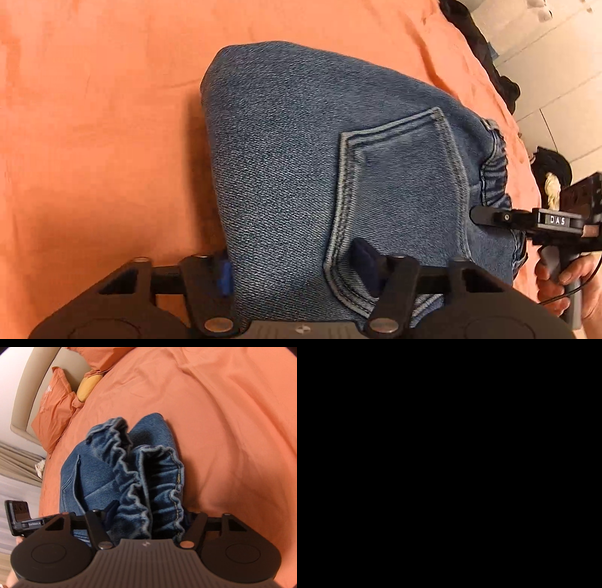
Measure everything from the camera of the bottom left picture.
The depth of point (253, 438) is 4.3 inches.
A straight line from the yellow cushion @ (89, 386) to point (62, 440) would be 15.4 inches long.
Measured from the camera, the yellow cushion @ (89, 386) is 22.9 inches away.
Point (198, 365) is at a depth of 6.8 inches.
Of the two, point (261, 504) and point (198, 433), the farther is point (198, 433).
